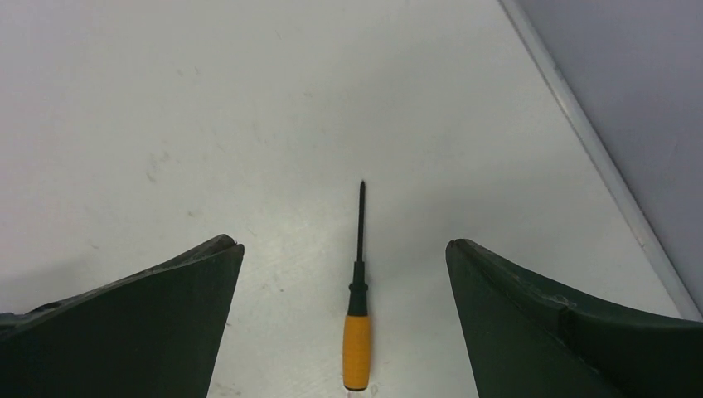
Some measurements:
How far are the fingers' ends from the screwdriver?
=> 14.6 cm
